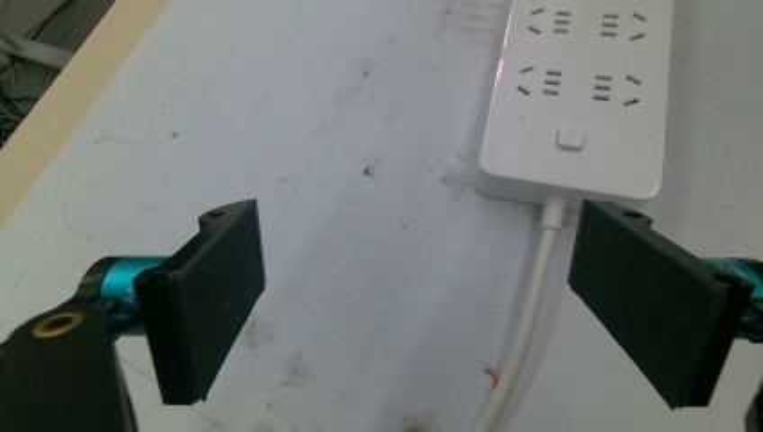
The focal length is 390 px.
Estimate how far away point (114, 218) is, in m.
0.27
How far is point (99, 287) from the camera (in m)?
0.08
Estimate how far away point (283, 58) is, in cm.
29.4
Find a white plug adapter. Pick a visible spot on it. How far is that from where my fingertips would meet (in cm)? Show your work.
Where the fingertips would meet: at (415, 242), depth ~ 11.4 cm
White plug adapter: at (573, 141), depth ~ 19.6 cm
Forward = object depth - fingertip depth = 19.6 - 11.4 = 8.2 cm
Right of the fingertips ~ 8.7 cm
Down from the fingertips ~ -4.5 cm
Distance = sqrt(forward**2 + right**2 + down**2) = sqrt(8.2**2 + 8.7**2 + (-4.5)**2) = 12.8 cm
